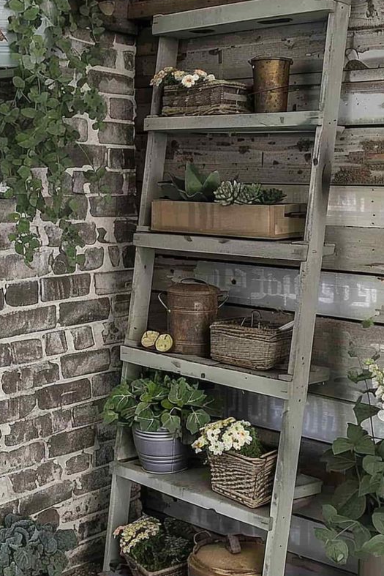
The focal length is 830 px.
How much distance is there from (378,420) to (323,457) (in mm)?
211

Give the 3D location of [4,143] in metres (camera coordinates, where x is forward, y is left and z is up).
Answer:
(2.38, 0.54, 0.41)

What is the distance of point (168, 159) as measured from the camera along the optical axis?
297 cm

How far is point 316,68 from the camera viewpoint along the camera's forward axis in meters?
2.54

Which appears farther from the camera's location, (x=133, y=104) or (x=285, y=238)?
(x=133, y=104)

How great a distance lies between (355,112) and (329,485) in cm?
115

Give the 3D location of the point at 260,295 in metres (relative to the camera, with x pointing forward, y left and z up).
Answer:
(2.73, -0.22, -0.02)

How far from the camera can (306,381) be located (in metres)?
2.36

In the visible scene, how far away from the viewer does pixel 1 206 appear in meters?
2.62

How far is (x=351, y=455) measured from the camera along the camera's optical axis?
236 centimetres

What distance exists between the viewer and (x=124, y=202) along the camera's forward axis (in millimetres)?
3028

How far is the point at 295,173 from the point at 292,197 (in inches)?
3.0

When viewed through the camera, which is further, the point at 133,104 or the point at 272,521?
the point at 133,104

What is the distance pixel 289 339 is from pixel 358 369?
239 mm

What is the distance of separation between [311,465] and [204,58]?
1.40 m

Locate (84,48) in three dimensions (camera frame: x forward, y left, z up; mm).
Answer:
(2830, 364, 808)

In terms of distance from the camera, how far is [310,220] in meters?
2.31

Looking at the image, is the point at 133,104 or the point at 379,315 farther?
the point at 133,104

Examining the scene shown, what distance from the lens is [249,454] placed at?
7.90 ft

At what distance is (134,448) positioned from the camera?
9.20ft

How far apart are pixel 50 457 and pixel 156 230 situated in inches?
34.2
